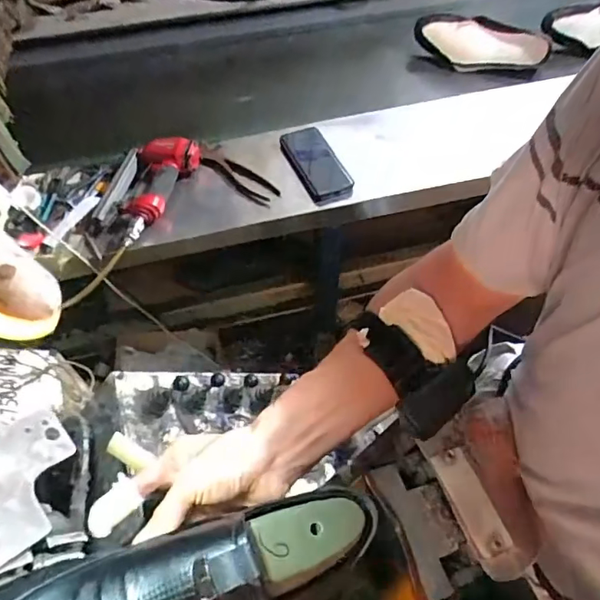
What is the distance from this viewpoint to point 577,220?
0.941 feet

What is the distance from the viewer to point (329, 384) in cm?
43.5

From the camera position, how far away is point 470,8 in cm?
112.8

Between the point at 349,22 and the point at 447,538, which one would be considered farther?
the point at 349,22

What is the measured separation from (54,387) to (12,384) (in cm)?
7.0

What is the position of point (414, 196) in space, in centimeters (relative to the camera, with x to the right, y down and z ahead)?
(20.3, -18.3, 90.1)

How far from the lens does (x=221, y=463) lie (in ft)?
1.315

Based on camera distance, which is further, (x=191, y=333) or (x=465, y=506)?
(x=191, y=333)

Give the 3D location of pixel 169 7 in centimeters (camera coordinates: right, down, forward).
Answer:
(-30.5, -68.2, 118.3)

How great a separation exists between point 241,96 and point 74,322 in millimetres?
745

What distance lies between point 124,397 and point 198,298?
29.78 inches

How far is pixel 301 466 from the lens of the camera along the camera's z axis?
0.420 metres

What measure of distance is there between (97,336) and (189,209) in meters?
0.643

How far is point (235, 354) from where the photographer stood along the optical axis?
1594mm

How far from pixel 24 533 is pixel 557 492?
0.390m

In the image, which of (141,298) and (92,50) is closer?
(92,50)

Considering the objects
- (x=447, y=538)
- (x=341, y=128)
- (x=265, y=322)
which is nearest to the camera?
(x=447, y=538)

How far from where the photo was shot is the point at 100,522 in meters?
0.428

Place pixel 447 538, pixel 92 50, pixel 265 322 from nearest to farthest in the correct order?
pixel 447 538, pixel 92 50, pixel 265 322

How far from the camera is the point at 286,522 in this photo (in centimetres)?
35.5

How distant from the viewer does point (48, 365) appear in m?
0.938

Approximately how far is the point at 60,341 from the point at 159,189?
65.5cm

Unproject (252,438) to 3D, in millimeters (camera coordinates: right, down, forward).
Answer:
(-39, 113, 416)
